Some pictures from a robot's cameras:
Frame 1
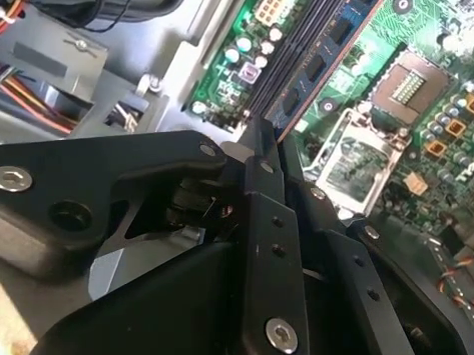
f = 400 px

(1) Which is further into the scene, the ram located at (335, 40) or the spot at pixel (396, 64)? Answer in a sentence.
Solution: It's the spot at pixel (396, 64).
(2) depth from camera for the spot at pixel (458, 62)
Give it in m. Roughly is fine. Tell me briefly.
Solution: Looks like 0.24 metres.
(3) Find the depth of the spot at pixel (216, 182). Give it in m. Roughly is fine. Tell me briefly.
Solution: Around 0.11 metres.
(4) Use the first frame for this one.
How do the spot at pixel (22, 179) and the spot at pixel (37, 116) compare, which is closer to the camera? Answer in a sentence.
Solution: The spot at pixel (22, 179) sits closer.
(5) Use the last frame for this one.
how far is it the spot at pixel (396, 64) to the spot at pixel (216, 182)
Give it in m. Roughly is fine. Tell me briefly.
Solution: About 0.18 metres apart.
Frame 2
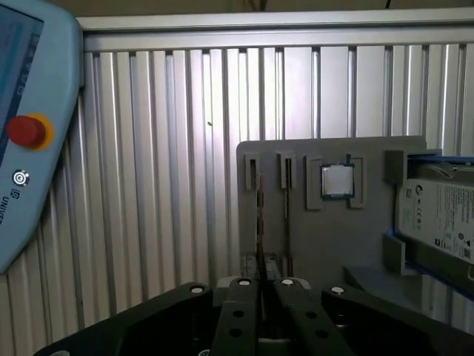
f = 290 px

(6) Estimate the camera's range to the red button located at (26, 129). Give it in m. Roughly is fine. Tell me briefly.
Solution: 0.27 metres or so.
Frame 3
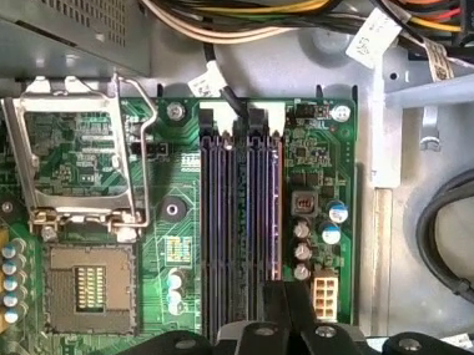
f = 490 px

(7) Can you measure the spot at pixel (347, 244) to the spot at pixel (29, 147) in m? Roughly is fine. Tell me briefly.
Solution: Just about 0.14 metres.
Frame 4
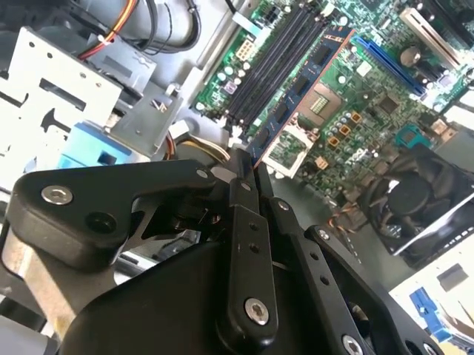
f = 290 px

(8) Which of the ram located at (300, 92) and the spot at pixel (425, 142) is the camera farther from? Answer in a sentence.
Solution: That's the spot at pixel (425, 142).
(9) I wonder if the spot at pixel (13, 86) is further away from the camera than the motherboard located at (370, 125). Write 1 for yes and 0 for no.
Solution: 0
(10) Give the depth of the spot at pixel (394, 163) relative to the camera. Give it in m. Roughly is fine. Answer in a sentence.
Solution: I'd estimate 0.33 metres.
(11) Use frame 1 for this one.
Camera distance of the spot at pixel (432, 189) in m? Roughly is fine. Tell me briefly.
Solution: 0.29 metres from the camera.
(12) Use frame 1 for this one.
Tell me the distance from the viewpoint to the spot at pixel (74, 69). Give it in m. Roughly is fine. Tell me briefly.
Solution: About 0.20 metres.
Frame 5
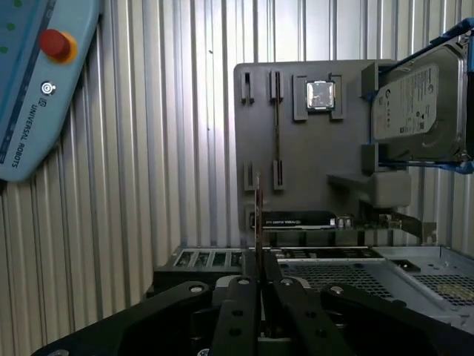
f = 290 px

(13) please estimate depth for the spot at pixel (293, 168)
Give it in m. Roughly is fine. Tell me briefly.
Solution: Depth: 0.37 metres.
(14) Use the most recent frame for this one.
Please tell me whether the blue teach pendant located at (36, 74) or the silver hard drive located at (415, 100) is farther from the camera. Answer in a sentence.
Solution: The blue teach pendant is deeper.
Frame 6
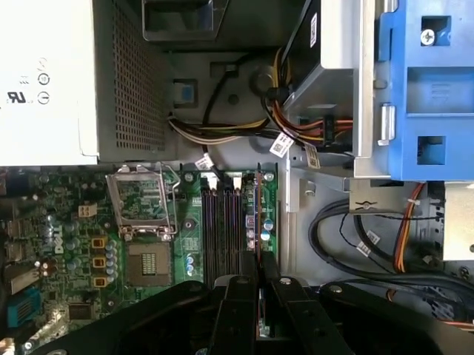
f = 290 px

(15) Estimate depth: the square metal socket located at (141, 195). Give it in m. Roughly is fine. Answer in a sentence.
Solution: I'd estimate 0.27 metres.
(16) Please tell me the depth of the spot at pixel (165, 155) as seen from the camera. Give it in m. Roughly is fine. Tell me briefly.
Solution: Maybe 0.23 metres.
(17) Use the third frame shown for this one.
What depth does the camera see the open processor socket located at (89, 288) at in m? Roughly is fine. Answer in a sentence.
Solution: The depth is 0.23 metres.
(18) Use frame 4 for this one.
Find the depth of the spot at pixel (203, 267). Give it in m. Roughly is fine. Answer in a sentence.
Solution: The depth is 0.08 metres.
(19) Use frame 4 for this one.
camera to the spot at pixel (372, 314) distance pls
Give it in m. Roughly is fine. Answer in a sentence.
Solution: It's about 0.09 metres away.
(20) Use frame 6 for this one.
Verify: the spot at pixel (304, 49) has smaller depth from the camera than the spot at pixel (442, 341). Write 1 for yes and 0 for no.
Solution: 0
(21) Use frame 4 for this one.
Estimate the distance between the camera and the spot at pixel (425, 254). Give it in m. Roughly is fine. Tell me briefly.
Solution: 0.26 metres, roughly.
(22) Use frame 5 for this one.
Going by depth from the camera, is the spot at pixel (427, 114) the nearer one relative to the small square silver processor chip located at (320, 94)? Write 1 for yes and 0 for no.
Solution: 1
